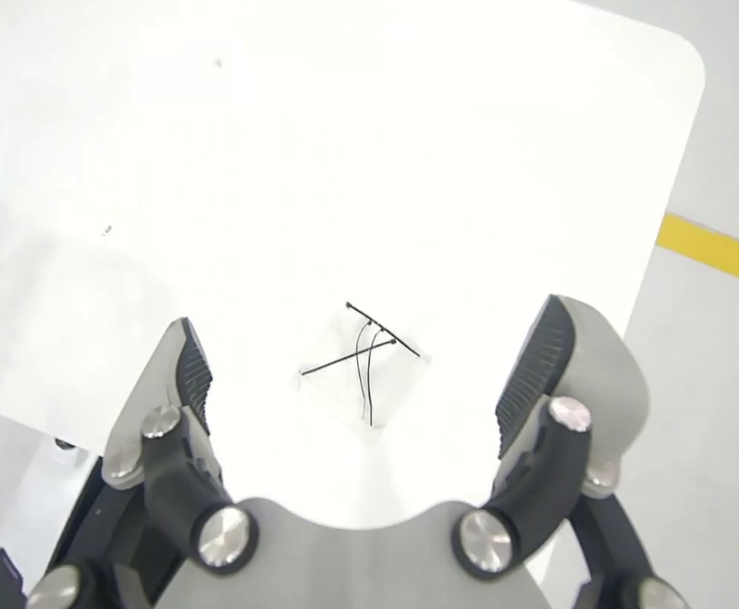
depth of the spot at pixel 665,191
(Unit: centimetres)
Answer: Maybe 34.8 cm.
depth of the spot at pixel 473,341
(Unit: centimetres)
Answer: Maybe 34.3 cm.
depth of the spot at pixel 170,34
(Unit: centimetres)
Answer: Maybe 34.3 cm.
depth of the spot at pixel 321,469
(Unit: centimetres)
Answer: Maybe 33.9 cm.
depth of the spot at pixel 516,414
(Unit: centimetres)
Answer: Maybe 9.2 cm.
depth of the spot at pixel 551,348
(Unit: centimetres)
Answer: Maybe 9.2 cm.
